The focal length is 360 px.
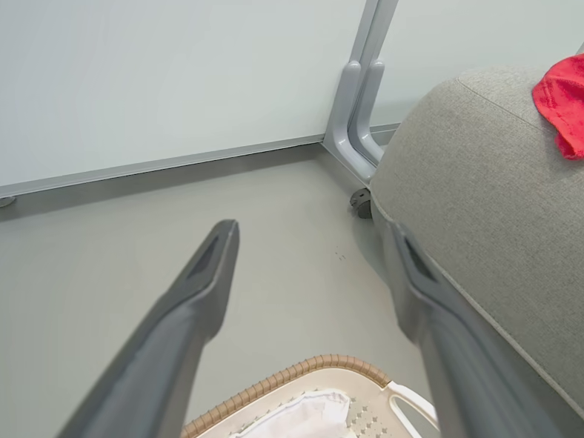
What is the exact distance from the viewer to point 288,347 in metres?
0.502

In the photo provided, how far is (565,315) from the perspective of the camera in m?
0.372

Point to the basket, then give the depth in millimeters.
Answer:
[307,368], 330 millimeters

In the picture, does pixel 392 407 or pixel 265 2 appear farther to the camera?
pixel 265 2

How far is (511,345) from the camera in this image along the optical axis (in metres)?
0.425

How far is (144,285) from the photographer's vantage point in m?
0.528

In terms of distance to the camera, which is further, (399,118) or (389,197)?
(399,118)

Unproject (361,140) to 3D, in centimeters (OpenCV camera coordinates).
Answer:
(15.7, -17.6, 81.3)

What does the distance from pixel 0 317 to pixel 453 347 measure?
1.852ft

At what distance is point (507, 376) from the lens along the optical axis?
0.213ft

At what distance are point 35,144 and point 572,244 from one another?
0.690m

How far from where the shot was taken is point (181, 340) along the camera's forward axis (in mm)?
76

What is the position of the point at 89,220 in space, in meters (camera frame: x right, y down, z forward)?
(-0.333, 0.002, 0.597)

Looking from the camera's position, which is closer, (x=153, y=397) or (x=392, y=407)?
(x=153, y=397)

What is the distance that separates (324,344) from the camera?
516 millimetres

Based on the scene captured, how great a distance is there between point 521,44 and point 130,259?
1099mm

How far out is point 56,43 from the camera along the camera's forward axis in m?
0.454

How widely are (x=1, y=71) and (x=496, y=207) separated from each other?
621mm
